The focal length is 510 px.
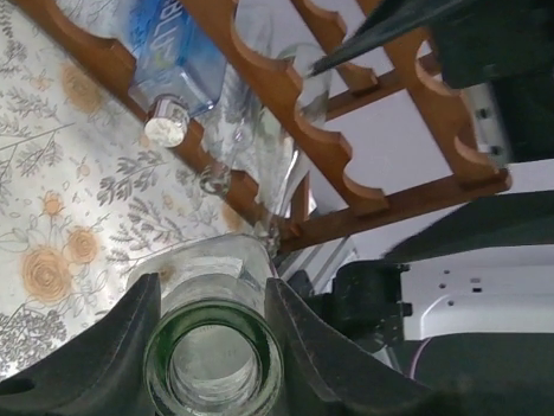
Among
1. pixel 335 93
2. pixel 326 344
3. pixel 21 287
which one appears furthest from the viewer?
pixel 335 93

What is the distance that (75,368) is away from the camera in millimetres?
78

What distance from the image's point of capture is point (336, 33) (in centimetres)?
62.2

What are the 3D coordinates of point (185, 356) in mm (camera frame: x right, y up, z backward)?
(-21, -34, -113)

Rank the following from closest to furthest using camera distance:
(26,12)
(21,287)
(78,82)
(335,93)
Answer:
(21,287) < (26,12) < (78,82) < (335,93)

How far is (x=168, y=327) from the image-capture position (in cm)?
11.3

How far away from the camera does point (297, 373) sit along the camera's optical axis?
9.0 centimetres

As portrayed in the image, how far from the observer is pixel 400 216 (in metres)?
0.563

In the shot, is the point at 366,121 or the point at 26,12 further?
the point at 366,121

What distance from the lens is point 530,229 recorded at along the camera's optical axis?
22.2 centimetres

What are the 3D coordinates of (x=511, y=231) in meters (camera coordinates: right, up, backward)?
(0.098, -0.010, -0.223)

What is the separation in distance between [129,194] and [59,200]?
0.078 meters

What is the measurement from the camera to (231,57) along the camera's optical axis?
41.6 cm

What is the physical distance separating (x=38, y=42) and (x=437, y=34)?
0.311 meters

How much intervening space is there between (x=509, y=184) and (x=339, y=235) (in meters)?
0.181

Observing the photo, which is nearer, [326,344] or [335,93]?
[326,344]

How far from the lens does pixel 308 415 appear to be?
8.0 cm

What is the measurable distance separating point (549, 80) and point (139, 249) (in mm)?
320

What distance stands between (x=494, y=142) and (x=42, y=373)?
0.808 feet

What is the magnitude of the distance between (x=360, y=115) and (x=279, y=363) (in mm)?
725

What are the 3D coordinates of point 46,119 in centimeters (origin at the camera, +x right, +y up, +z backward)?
(-18.1, 7.0, -38.3)

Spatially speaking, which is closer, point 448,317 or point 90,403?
point 90,403

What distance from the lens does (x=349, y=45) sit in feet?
0.691
